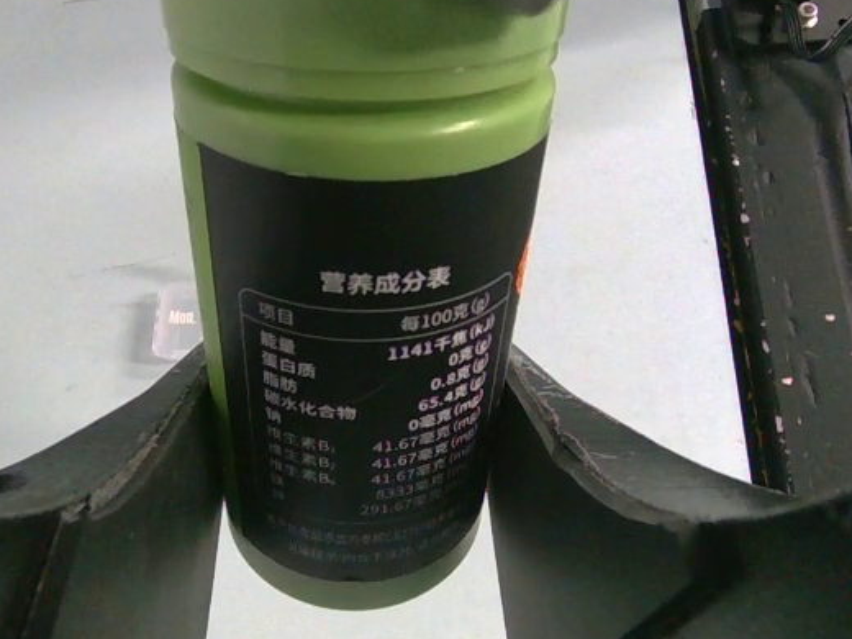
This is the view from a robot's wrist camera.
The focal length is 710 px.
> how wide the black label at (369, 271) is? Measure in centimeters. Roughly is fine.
approximately 4 centimeters
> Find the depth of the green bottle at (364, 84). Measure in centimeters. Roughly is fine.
approximately 7 centimeters
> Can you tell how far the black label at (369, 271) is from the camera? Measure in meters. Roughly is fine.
approximately 0.08 meters
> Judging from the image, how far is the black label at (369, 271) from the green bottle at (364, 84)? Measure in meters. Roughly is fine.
approximately 0.02 meters
